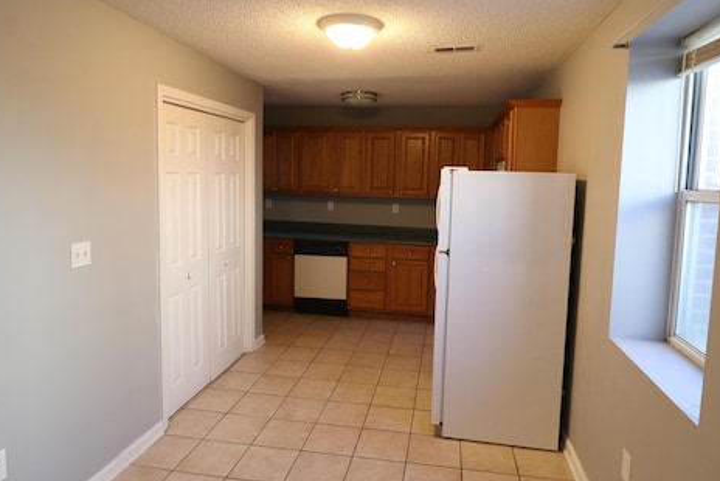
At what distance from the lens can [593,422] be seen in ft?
7.21

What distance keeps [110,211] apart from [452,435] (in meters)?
2.28

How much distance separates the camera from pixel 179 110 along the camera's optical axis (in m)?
2.87

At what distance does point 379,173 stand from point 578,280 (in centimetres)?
303

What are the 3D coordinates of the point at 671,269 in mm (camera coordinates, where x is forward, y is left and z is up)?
(1858, -1313, -118)

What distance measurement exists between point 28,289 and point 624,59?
2.62 meters

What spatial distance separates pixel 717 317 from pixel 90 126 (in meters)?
2.51

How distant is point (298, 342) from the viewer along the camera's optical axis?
4.34 m

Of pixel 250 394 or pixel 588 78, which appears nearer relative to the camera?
pixel 588 78

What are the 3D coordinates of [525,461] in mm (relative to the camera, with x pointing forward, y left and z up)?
(2576, -939, -1242)

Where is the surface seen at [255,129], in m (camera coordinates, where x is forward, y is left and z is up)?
(3.84, 0.88, 0.95)

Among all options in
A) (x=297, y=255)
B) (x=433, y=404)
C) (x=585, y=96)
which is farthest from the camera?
(x=297, y=255)

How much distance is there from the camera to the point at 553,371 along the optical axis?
261cm

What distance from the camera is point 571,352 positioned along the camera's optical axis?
104 inches

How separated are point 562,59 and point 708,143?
4.72 feet

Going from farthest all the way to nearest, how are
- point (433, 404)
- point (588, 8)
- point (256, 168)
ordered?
point (256, 168)
point (433, 404)
point (588, 8)

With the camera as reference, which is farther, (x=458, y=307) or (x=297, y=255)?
(x=297, y=255)

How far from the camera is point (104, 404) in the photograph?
7.68 ft

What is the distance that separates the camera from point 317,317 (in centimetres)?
511

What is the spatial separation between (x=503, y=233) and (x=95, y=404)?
2275mm

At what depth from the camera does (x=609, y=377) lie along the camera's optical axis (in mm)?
2008

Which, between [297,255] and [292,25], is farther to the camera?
[297,255]

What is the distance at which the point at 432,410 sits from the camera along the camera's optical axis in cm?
284
